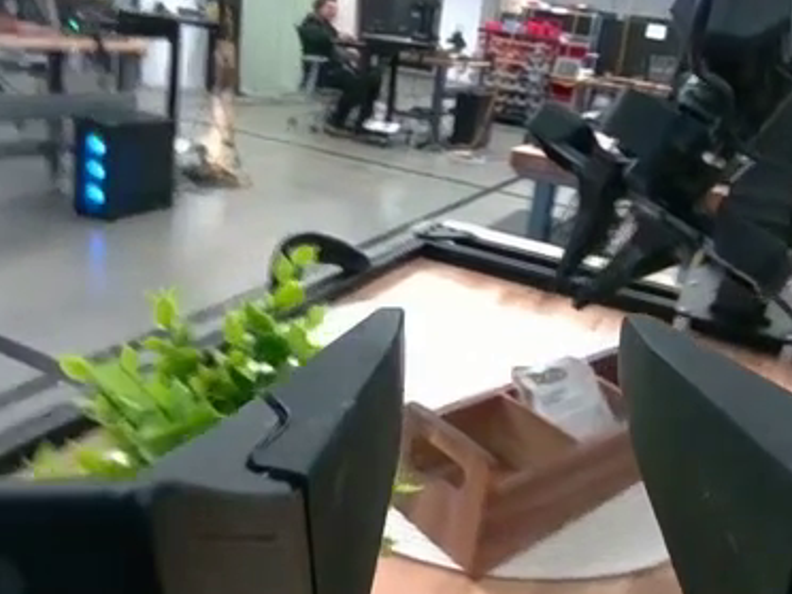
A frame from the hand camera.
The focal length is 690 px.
Determine the vertical component, in the gripper camera image, of the wooden compartment tray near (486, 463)'s offset from the gripper's pointing line.
(A) up 6.8 inches (B) down 6.8 inches
(B)
Forward gap along the approach axis between gripper tips and the wooden compartment tray?
(A) 7.4 inches (B) 5.1 inches
(A)
